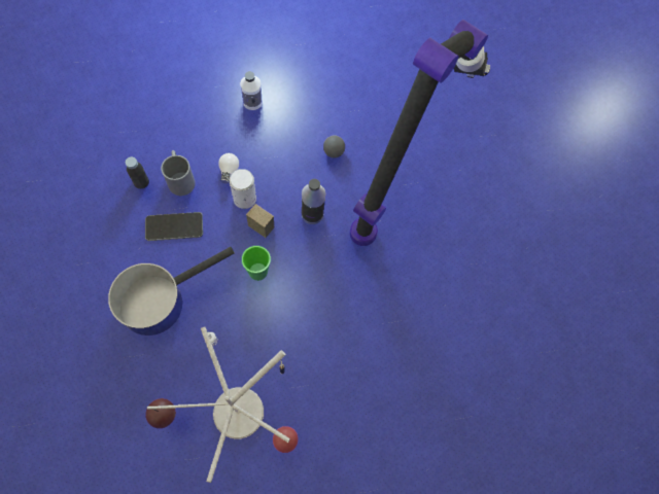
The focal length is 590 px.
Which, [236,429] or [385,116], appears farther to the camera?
[385,116]

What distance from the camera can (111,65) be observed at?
6.084 feet

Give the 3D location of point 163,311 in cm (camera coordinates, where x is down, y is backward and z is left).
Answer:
(17.1, -157.1, 44.3)

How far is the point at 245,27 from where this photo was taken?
193.8 centimetres

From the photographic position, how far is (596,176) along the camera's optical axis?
1802 mm

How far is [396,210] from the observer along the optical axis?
67.83 inches

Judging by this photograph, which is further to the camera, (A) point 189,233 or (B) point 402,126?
(A) point 189,233

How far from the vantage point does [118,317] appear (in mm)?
1507

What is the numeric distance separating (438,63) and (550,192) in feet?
2.750

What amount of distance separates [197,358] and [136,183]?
0.530 metres

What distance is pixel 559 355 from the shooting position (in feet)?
5.217

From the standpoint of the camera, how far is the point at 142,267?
5.037 ft

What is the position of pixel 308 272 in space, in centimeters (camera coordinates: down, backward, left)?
(7.0, -163.8, 5.9)

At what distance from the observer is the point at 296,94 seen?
185.3cm

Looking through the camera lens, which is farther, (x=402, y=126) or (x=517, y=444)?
(x=517, y=444)

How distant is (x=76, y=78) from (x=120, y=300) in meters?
0.748

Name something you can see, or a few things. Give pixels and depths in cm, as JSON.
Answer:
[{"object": "box", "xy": [261, 220], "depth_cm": 160.1}, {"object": "cup", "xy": [256, 262], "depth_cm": 163.1}, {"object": "phone", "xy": [173, 226], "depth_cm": 165.7}, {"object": "ball", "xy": [334, 146], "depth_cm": 171.8}]

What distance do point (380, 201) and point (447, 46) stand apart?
1.451 ft
